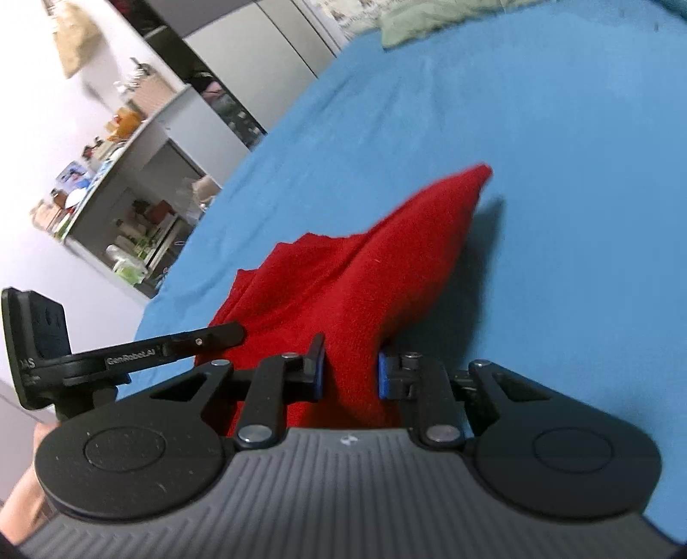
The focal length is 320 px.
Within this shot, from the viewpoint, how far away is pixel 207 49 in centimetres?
101.6

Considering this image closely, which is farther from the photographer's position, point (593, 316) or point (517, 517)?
point (593, 316)

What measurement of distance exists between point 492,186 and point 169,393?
1.086ft

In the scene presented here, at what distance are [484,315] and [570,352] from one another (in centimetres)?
7.3

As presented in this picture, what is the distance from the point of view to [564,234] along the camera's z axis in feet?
0.732

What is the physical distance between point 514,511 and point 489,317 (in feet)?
0.662

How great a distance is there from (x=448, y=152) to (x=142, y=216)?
1154 millimetres

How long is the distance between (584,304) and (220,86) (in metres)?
1.413

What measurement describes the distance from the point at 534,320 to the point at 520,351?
0.088ft

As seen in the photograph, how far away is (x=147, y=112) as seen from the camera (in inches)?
32.55

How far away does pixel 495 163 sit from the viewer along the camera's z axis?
0.323 meters

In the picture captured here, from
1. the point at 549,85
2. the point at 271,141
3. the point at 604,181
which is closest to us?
the point at 604,181

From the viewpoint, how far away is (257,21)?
3.657 feet

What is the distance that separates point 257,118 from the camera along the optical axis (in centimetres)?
125.3

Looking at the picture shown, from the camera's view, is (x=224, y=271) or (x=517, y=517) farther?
(x=224, y=271)

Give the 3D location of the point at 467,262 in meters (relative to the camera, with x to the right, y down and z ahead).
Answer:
(0.102, -0.017, 0.264)

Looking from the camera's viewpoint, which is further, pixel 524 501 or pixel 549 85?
pixel 549 85

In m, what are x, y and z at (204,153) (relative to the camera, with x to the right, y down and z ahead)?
(-0.524, -0.466, 1.009)

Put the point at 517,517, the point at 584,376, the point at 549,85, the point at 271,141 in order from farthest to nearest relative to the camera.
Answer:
the point at 271,141, the point at 549,85, the point at 584,376, the point at 517,517

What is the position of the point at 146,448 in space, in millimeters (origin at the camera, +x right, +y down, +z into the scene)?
(-40, 33, 48)

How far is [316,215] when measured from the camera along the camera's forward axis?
458 mm

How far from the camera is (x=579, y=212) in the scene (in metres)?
0.226

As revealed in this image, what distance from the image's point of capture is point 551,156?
0.919 feet
